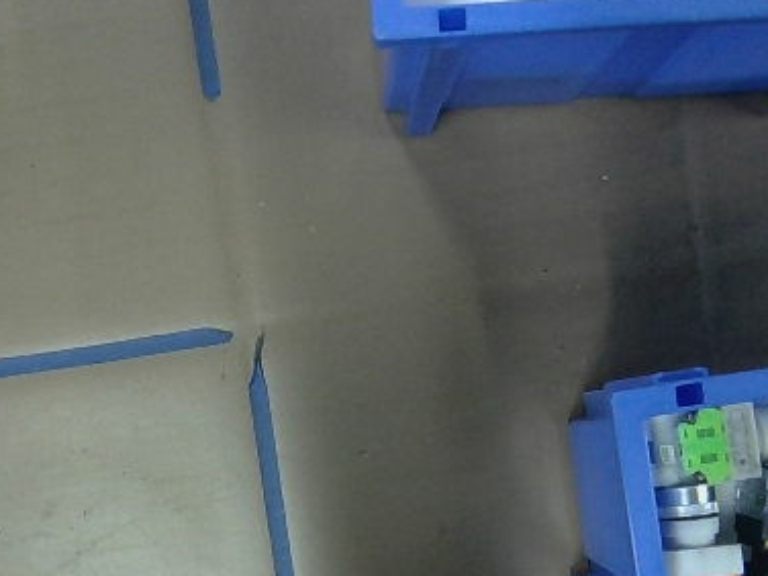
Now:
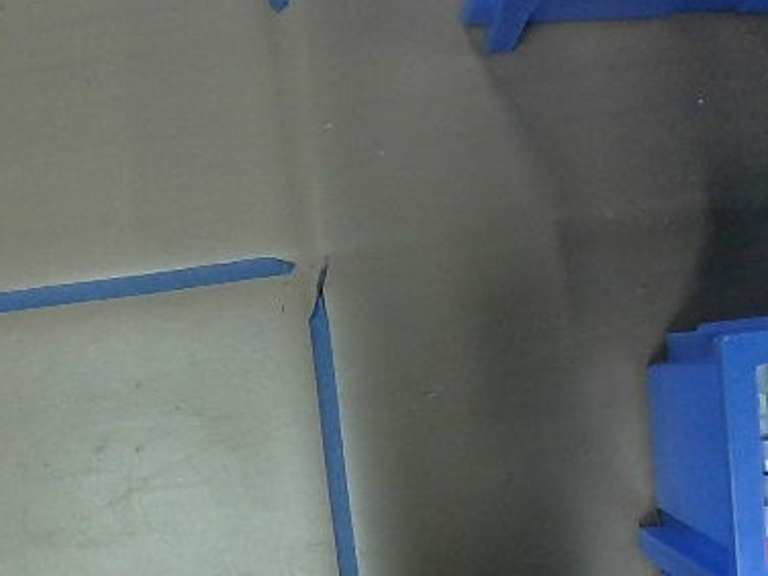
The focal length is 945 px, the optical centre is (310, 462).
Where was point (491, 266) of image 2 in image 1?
[418, 332]
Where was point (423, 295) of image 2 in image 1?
[356, 360]
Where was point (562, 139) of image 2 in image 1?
[480, 214]
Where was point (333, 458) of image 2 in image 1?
[275, 517]
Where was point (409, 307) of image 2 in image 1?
[343, 371]
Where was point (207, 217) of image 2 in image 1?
[148, 291]
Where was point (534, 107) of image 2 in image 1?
[452, 184]
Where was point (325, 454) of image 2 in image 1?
[267, 513]
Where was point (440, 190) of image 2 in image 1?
[368, 262]
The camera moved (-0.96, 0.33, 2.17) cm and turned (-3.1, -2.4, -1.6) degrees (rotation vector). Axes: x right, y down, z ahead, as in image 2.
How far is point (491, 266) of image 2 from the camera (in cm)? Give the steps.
Same point in image 1: (418, 332)
Lens distortion: small
Without the rotation = (418, 332) rotated by (3.1, 2.4, 1.6) degrees = (464, 282)
Disparity in x = 464 - 491 = -27 px
Pixels from centre = 464 - 310 = 154 px
Depth = (focal length * move right - pixels from centre * move ahead) / disparity = (945 * (-0.96) - 154 * 2.17) / (-27) = (-907.2 - 334.18) / (-27) = -1241.38 / (-27) = 46.0 cm
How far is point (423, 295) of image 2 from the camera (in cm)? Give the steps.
Same point in image 1: (356, 360)
Lens distortion: small
Without the rotation = (356, 360) rotated by (3.1, 2.4, 1.6) degrees = (400, 309)
Disparity in x = 400 - 423 = -23 px
Pixels from centre = 400 - 310 = 90 px
Depth = (focal length * move right - pixels from centre * move ahead) / disparity = (945 * (-0.96) - 90 * 2.17) / (-23) = (-907.2 - 195.3) / (-23) = -1102.5 / (-23) = 47.9 cm
